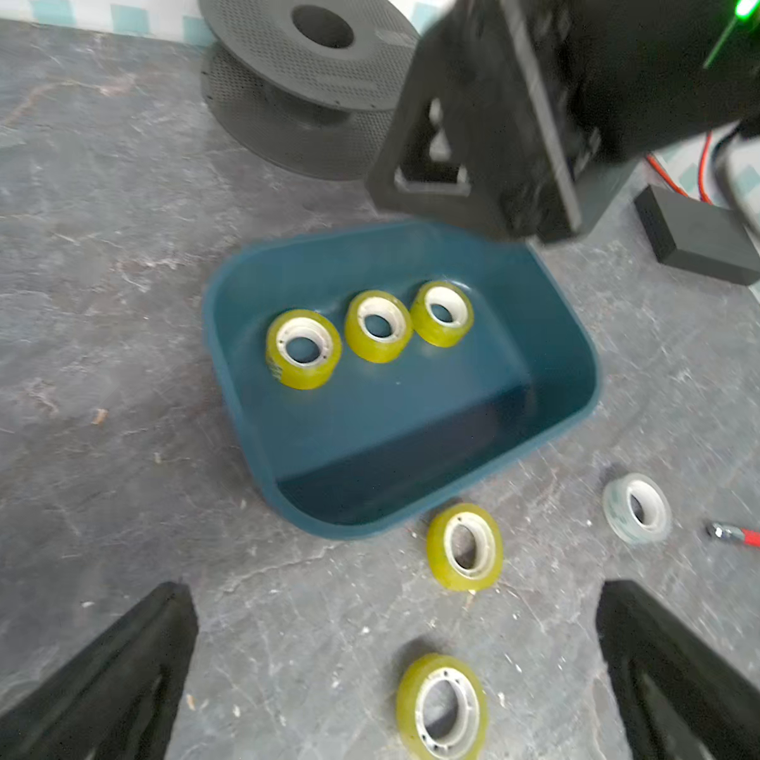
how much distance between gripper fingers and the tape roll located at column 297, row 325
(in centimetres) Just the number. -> 22
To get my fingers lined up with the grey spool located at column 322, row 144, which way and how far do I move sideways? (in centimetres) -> 6 to the left
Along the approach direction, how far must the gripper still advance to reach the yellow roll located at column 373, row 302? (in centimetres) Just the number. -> 24
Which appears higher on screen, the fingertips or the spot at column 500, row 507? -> the spot at column 500, row 507
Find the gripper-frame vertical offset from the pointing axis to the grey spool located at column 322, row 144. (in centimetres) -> 8 up
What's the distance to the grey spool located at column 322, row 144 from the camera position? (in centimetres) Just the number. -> 39
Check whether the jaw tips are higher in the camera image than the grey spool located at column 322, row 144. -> no
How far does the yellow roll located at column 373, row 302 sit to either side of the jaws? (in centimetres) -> 1 to the left
